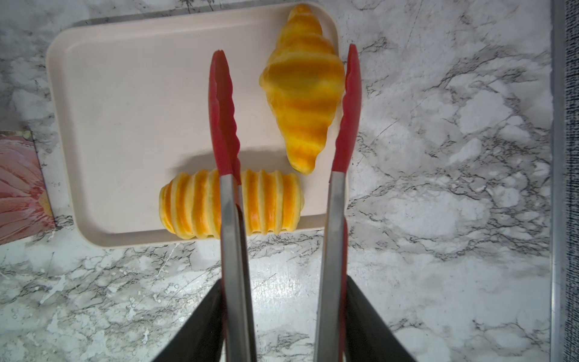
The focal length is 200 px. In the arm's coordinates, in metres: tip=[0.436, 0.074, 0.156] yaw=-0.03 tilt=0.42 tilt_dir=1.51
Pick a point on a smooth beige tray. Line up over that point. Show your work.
Smooth beige tray: at (125, 78)
Where the gripper would land: (281, 226)
Offset right in the picture ≈ -0.173 m
Offset up in the picture ≈ 0.144 m
Picture right, in the arm's axes = (cos(yaw), sin(yaw)) = (cos(-0.03), sin(-0.03)) = (1.000, -0.030)
Picture up, in the arm's axes = (-sin(yaw), cos(yaw)) = (0.030, 1.000)
Move = offset right × picture right + offset up × picture up = -0.173 × (1.000, -0.030) + 0.144 × (0.030, 1.000) = (-0.169, 0.149) m
Target = tip + move = (0.436, 0.074) + (-0.169, 0.149) = (0.267, 0.223) m
Distance to move = √((-0.169)² + 0.149²) = 0.225 m
Lined up before moving (within 0.02 m)? 0.225 ≥ 0.02, so no
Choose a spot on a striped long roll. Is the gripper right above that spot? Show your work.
Striped long roll: at (194, 207)
Where the gripper would land: (281, 226)
Offset right in the picture ≈ -0.084 m
Offset up in the picture ≈ 0.019 m
Picture right, in the arm's axes = (cos(yaw), sin(yaw)) = (cos(-0.03), sin(-0.03)) = (1.000, -0.030)
Picture up, in the arm's axes = (-sin(yaw), cos(yaw)) = (0.030, 1.000)
Move = offset right × picture right + offset up × picture up = -0.084 × (1.000, -0.030) + 0.019 × (0.030, 1.000) = (-0.083, 0.022) m
Target = tip + move = (0.436, 0.074) + (-0.083, 0.022) = (0.353, 0.096) m
Distance to move = √((-0.083)² + 0.022²) = 0.086 m
Lined up (within 0.02 m)? 0.086 ≥ 0.02, so no
